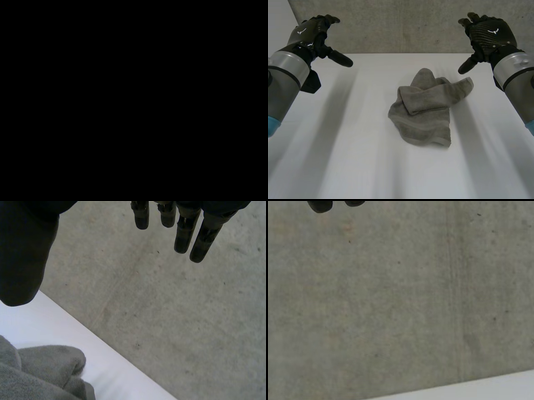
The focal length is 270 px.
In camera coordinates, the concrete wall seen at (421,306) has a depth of 65.5 cm.
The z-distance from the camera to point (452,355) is 67.5 cm.
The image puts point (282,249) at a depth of 61.3 cm.
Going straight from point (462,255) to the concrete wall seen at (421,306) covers 16.4 cm.
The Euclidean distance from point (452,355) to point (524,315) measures 22.4 cm.
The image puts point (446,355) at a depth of 67.4 cm.
